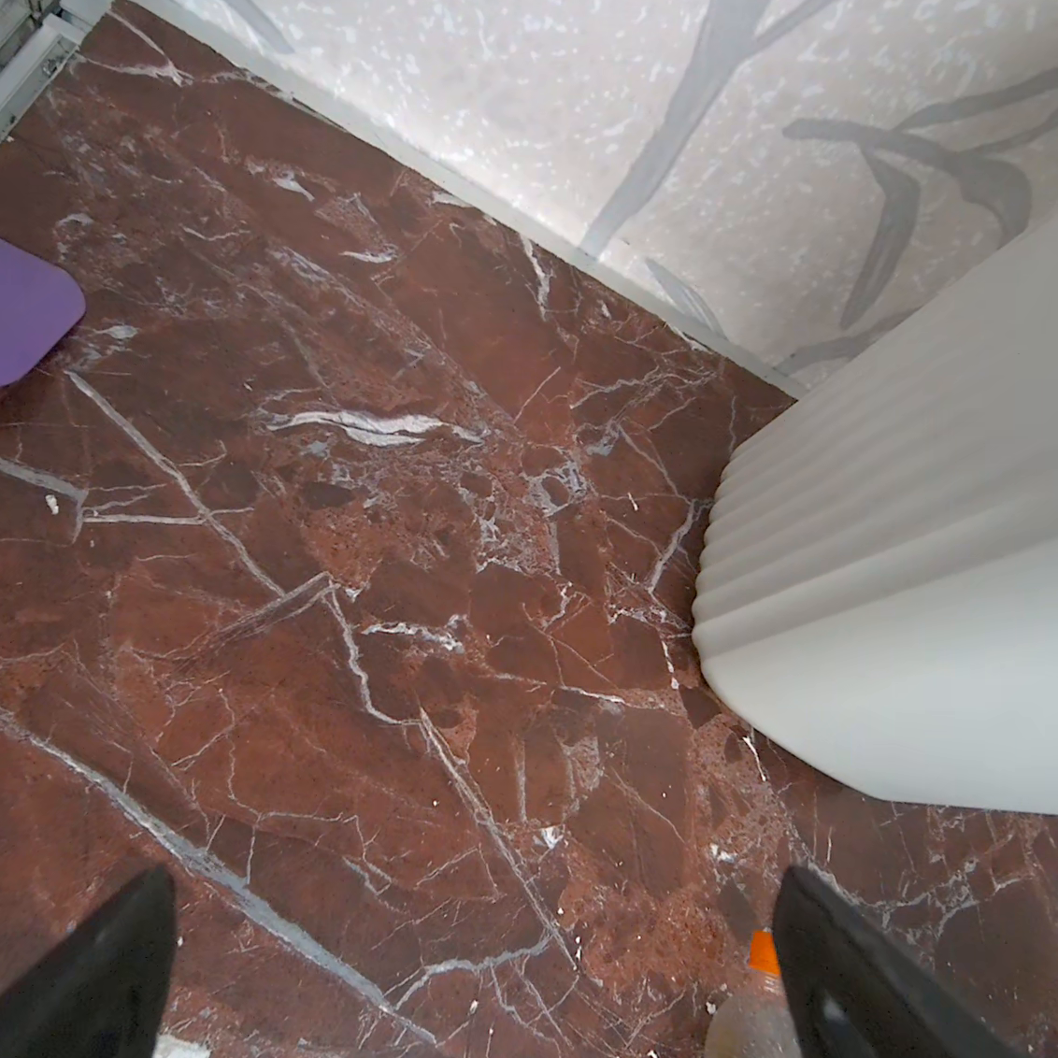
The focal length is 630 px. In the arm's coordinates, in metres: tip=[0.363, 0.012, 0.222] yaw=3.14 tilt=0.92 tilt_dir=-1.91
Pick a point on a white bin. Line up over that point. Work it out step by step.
White bin: pixel (1040, 553)
Spot straight below the gripper: (272, 857)
Gap right in the image: about 0.214 m
Gap up in the image: about 0.089 m
Image right, in the arm's axes = (cos(yaw), sin(yaw)) = (cos(3.14), sin(3.14)) = (-1.000, 0.002)
Image up, in the arm's axes = (-sin(yaw), cos(yaw)) = (-0.002, -1.000)
Move = gap right * image right + gap up * image up = 0.214 * (-1.000, 0.002) + 0.089 * (-0.002, -1.000) = (-0.214, -0.089) m
Target = tip + move = (0.363, 0.012) + (-0.214, -0.089) = (0.149, -0.077) m
Length of the move = sqrt((-0.214)^2 + (-0.089)^2) = 0.232 m
Already lined up (within 0.02 m)? 0.232 >= 0.02, so no
